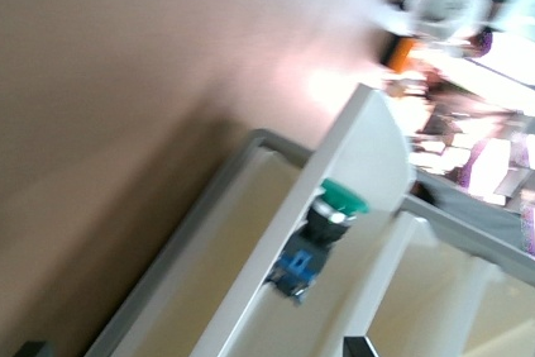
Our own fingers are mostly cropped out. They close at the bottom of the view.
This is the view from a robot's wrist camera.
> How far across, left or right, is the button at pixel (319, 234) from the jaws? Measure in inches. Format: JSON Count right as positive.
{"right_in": 3}
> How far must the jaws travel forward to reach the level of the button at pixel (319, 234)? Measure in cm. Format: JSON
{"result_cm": 16}
